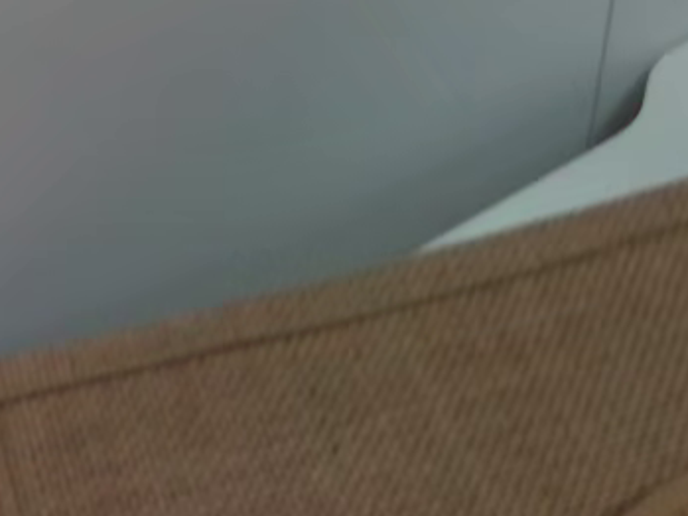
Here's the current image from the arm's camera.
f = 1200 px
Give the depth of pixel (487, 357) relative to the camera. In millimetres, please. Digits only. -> 311
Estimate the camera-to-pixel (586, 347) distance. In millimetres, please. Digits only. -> 313
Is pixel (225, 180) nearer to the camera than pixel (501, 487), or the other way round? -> pixel (501, 487)
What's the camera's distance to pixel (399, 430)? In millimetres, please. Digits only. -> 292
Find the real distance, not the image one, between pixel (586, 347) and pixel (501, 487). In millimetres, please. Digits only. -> 53
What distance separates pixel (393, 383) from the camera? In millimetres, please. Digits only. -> 303
